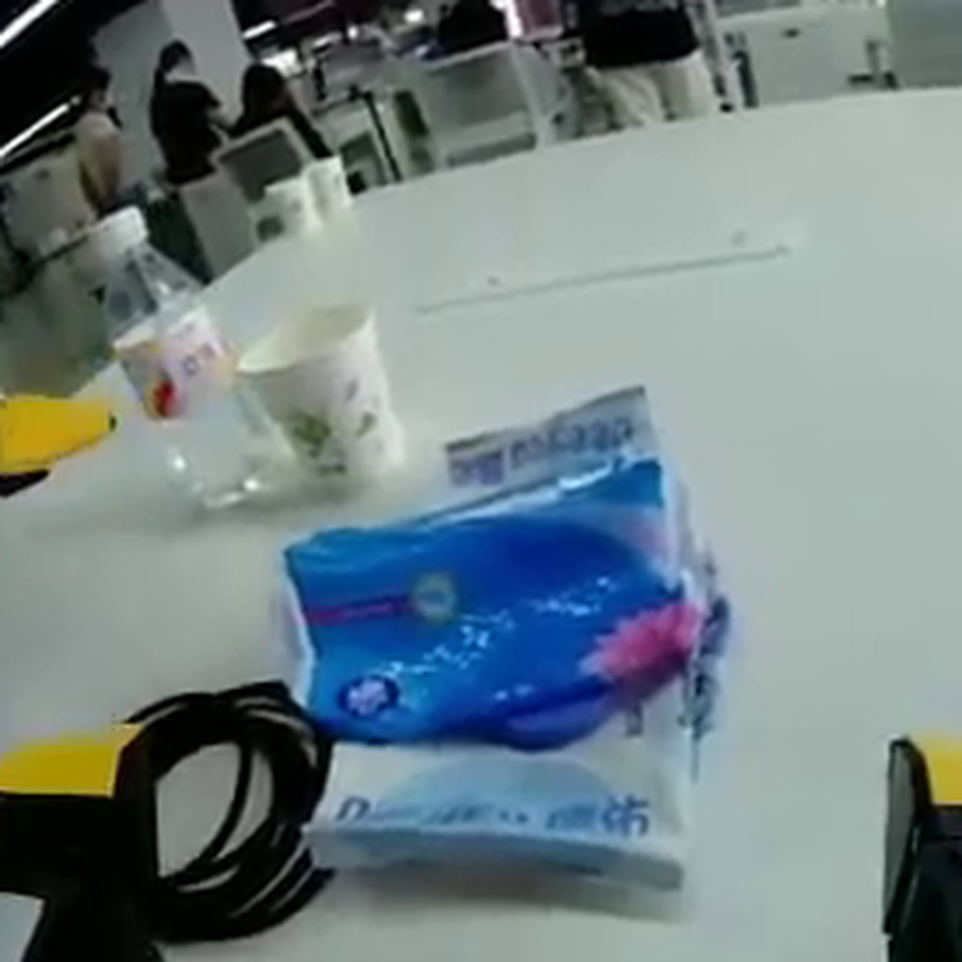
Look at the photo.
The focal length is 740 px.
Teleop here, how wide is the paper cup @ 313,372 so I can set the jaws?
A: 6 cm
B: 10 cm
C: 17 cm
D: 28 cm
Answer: A
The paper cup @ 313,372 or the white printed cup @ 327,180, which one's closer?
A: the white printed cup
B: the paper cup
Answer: B
